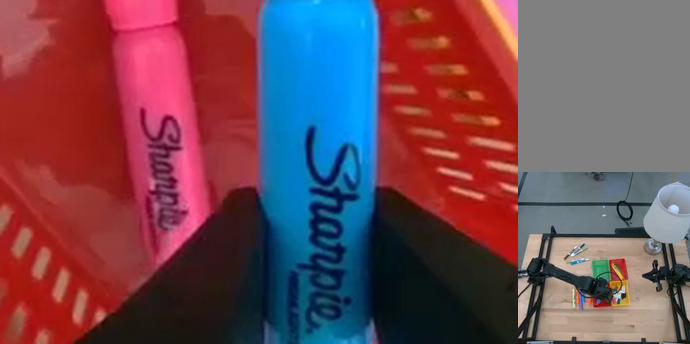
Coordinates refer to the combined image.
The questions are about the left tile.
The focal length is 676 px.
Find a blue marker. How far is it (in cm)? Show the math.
Position in the image: (317, 28)
Opposite edges: (259, 113), (377, 113)
Span in the image = 377 - 259 = 118 px
Real span ≈ 1.5 cm
Distance from the camera = focal length × real span / span in the image = 676 × 1.5 / 118 = 8.6 cm
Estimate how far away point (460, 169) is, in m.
0.17
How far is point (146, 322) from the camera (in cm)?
6.5
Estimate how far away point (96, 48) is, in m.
0.17
